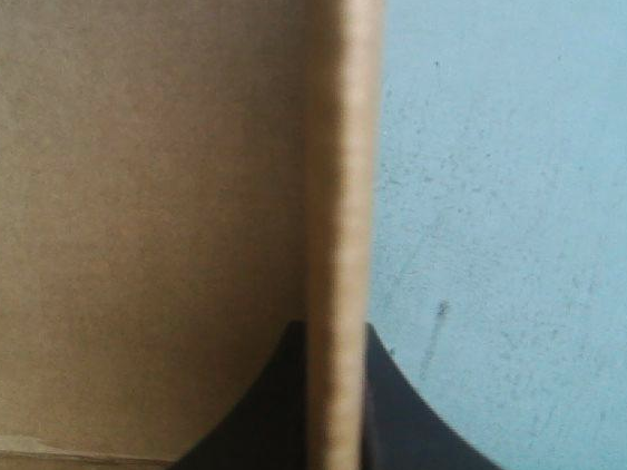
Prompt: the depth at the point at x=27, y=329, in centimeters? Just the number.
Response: 16.8

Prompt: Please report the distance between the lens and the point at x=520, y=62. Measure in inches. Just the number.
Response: 12.9

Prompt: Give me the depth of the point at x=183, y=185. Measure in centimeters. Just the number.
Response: 16.1

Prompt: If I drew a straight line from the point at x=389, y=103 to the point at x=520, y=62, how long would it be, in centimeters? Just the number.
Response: 8.4

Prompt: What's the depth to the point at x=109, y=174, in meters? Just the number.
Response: 0.160

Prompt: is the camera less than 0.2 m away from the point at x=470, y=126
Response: No.

